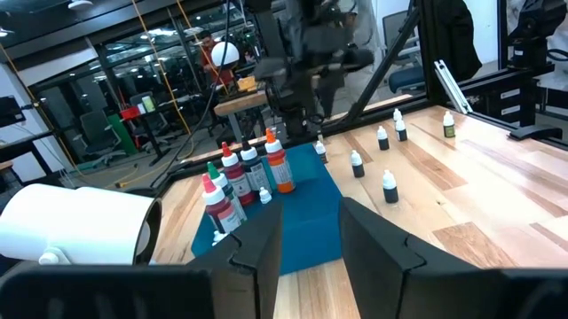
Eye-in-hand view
- the red bottle at 219,209 horizontal offset from tool tip (inches; use signs: + is right): -3.9
- the red bottle at 219,209 depth along approach from the gripper tips (inches): 9.3
- the orange-capped bottle at 279,164 side-to-side offset from the fingertips (inches; count right as positive): -0.9
- axial distance tip to the orange-capped bottle at 279,164 (inches): 14.4
